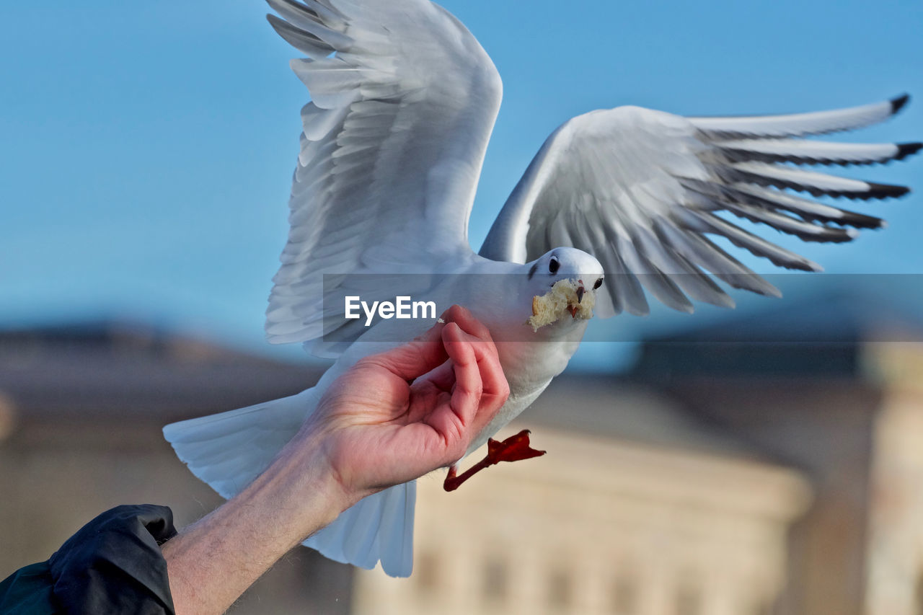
Prompt: Looking at this picture, how long is the piece of bread? Use a full sentence.
Response: The longest side of the piece of bread is approximately 0.042 metres.

